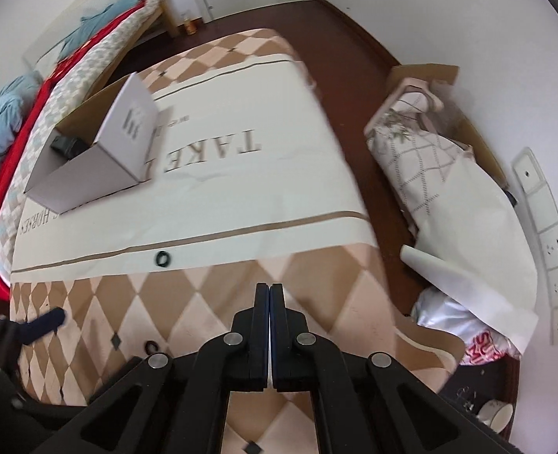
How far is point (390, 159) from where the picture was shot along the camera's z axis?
18.45 inches

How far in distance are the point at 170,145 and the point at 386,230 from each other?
0.551 meters

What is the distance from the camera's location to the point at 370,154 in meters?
0.698

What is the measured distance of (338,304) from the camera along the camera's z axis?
14.8 centimetres

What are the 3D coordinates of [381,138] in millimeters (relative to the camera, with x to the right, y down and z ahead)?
(228, -197, 476)

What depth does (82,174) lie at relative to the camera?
179 millimetres

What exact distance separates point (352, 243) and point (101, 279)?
228 mm

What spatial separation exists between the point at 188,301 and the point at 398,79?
1.945 ft

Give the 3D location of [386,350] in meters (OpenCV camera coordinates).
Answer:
(0.072, 0.080, 0.132)

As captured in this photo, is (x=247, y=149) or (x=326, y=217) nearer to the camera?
(x=326, y=217)

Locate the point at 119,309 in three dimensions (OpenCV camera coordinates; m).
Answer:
(-0.141, 0.073, 0.170)

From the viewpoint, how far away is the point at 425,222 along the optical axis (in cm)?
42.2

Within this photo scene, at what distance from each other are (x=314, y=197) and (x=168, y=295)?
0.136 m

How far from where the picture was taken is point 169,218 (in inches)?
7.64

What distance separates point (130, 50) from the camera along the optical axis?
149.3 centimetres

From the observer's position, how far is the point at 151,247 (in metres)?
0.186

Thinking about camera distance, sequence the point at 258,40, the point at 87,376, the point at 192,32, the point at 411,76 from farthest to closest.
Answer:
1. the point at 192,32
2. the point at 411,76
3. the point at 258,40
4. the point at 87,376

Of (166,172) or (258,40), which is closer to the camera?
(166,172)

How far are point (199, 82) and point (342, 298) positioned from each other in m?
0.305

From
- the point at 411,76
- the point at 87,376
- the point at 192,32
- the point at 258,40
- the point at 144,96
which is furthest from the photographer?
the point at 192,32

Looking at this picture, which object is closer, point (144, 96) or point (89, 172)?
point (89, 172)

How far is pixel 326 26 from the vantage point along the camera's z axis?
109.1 cm

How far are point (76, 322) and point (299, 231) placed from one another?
0.249 meters
